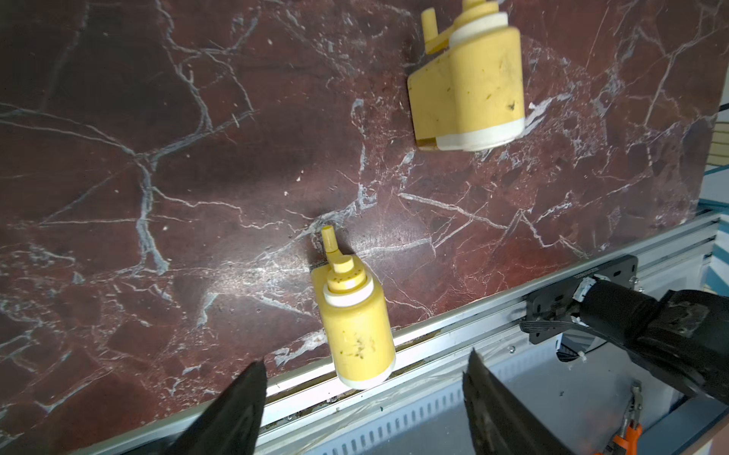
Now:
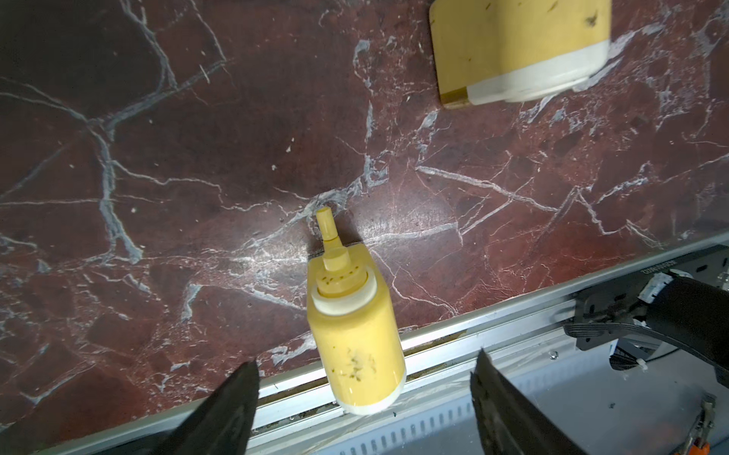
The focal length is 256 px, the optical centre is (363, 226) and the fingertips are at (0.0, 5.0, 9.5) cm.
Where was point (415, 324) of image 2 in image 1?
[399, 325]
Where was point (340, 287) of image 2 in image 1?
[347, 285]
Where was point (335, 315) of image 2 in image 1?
[344, 306]
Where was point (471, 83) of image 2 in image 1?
[439, 135]
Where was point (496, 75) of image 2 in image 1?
[455, 133]
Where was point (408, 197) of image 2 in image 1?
[392, 218]
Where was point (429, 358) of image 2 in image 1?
[410, 355]
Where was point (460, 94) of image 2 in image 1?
[431, 141]
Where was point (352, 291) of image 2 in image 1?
[357, 287]
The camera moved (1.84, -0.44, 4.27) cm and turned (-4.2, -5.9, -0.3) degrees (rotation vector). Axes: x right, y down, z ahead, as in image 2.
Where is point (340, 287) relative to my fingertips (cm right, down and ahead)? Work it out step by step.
Same point in image 1: (347, 285)
Lens distortion: small
Without the rotation = (347, 285) rotated by (4.2, 5.9, 0.3) degrees = (373, 265)
Parallax in x = 373 − 340 = 33 px
Pixels from centre = 373 − 363 = 10 px
Depth = (focal length × move right − pixels from centre × move ahead) ÷ parallax = (256 × 1.84 − 10 × 4.27) ÷ 33 = (471.04 − 42.7) ÷ 33 = 428.34 ÷ 33 = 13.0 cm
Right of the camera ≈ -1.2 cm
Down from the camera ≈ 2.9 cm
Offset = (right, down, depth) − fingertips = (-1.2, 2.9, 13.0) − (0.0, 5.0, 9.5) = (-1.2, -2.1, 3.5) cm
Is that point where the fingertips would close? no
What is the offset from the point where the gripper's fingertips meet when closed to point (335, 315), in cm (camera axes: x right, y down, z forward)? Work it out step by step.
Same point in image 1: (344, 306)
Lens distortion: small
Without the rotation = (344, 306) rotated by (4.2, 5.9, 0.3) degrees = (370, 286)
Parallax in x = 370 − 335 = 35 px
Pixels from centre = 370 − 363 = 7 px
Depth = (focal length × move right − pixels from centre × move ahead) ÷ parallax = (256 × 1.84 − 7 × 4.27) ÷ 35 = (471.04 − 29.89) ÷ 35 = 441.15 ÷ 35 = 12.6 cm
Right of the camera ≈ -1.4 cm
Down from the camera ≈ 4.1 cm
Offset = (right, down, depth) − fingertips = (-1.4, 4.1, 12.6) − (0.0, 5.0, 9.5) = (-1.4, -0.9, 3.1) cm
Is that point where the fingertips would close? no
